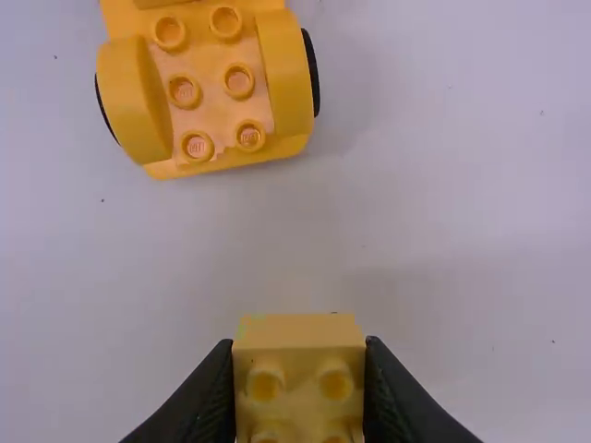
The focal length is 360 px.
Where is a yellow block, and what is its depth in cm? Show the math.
Position in the image: (204, 80)
Edges: (99, 89), (311, 89)
Size in pixels = 311 − 99 = 212 px
Physical size ≈ 5.6 cm
Distance from the camera = focal length × physical size / size in pixels = 360 × 5.6 / 212 = 9.5 cm
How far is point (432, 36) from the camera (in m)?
0.127
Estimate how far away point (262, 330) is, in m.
0.096
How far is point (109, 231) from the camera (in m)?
0.129
